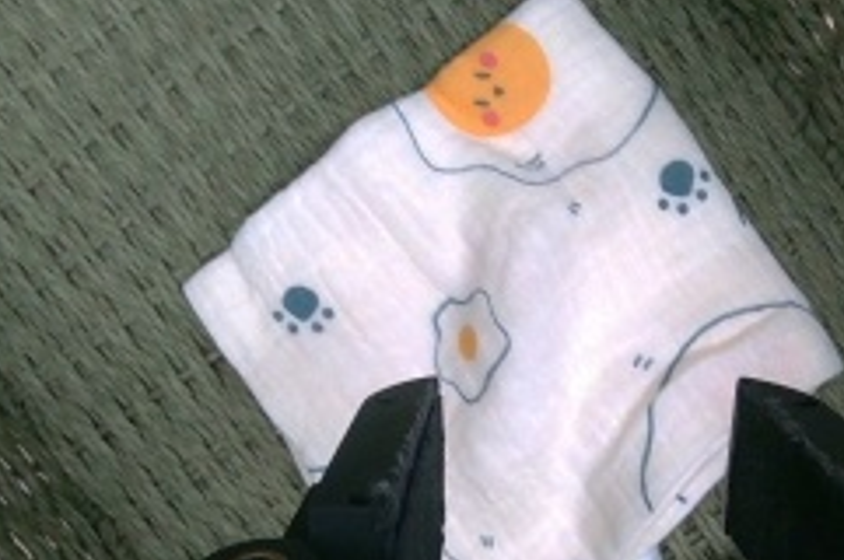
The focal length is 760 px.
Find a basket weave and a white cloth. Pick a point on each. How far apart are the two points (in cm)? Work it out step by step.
Basket weave: pixel (43, 124), depth ≈ 23.1 cm
White cloth: pixel (509, 246), depth ≈ 21.3 cm
Offset across the image ≈ 14.9 cm
Depth offset = 23.1 - 21.3 = 1.8 cm
Straight-line distance = √(offset across the image² + depth offset²) = √(14.9² + 1.8²) = 15.0 cm
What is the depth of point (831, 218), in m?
0.229
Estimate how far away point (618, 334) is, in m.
0.217
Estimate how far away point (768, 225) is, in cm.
22.9
